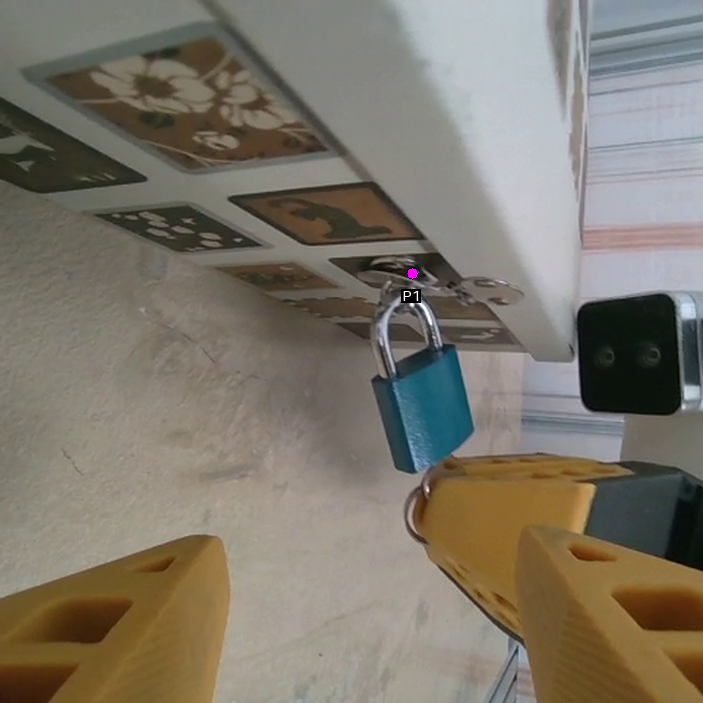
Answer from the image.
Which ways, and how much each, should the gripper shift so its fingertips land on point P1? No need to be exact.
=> Right by 10 millimeters; up by 30 millimeters; forward by 54 millimeters.
